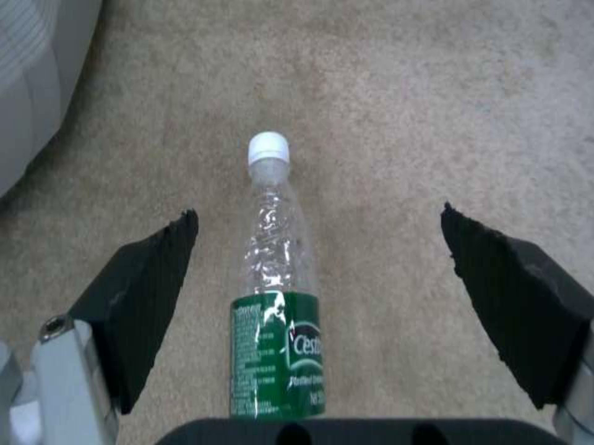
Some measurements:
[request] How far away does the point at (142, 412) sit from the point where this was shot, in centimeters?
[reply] 19.3 centimeters
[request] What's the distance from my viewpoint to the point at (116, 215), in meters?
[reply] 0.223 meters
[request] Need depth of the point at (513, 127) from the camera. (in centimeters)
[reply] 29.2 centimeters
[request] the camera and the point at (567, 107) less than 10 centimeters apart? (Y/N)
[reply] N
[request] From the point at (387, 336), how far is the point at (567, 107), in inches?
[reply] 10.7 inches
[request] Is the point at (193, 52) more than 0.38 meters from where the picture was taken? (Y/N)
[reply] N
